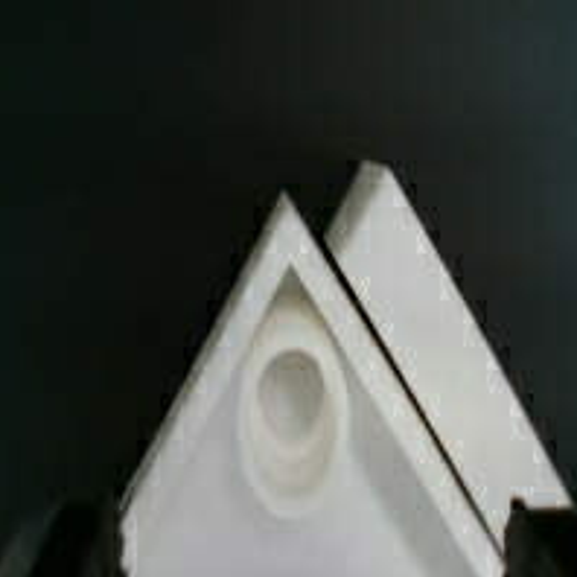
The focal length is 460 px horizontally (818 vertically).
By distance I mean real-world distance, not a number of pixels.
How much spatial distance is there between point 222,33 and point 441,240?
8.5 cm

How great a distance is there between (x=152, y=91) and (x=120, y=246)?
0.031m

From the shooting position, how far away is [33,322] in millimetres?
155

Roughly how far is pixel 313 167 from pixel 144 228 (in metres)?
0.058

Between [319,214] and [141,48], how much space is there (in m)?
0.066

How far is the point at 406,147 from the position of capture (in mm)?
158

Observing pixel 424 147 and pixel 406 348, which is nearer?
pixel 406 348

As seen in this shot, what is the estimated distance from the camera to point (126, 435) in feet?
0.529

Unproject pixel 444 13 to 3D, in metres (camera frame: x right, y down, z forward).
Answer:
(0.052, -0.051, 0.155)

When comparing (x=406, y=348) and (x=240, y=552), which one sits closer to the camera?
(x=406, y=348)

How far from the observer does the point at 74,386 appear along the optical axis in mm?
158

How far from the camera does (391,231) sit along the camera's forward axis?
13.3 cm

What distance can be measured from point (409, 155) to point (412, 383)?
47 millimetres

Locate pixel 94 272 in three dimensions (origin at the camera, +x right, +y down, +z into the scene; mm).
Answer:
(-65, -3, 155)

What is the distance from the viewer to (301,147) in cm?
15.6

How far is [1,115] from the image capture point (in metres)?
0.148

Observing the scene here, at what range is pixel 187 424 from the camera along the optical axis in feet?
0.437

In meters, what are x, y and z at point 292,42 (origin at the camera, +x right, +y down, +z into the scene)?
(0.001, -0.046, 0.152)

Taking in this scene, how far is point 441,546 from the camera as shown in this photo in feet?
0.561

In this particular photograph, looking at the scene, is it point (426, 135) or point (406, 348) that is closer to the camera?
point (406, 348)
